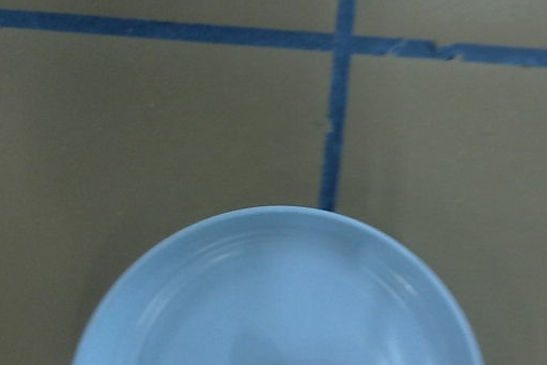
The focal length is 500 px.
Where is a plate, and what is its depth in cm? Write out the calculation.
Location: (301, 296)
Endpoints: (90, 322), (466, 322)
Span in pixels = 466 - 90 = 376 px
Physical span ~ 17.7 cm
Distance = focal length * physical span / span in pixels = 500 * 17.7 / 376 = 23.5 cm
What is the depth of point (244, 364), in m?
0.26
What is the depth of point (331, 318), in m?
0.26
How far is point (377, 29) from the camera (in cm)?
26.3
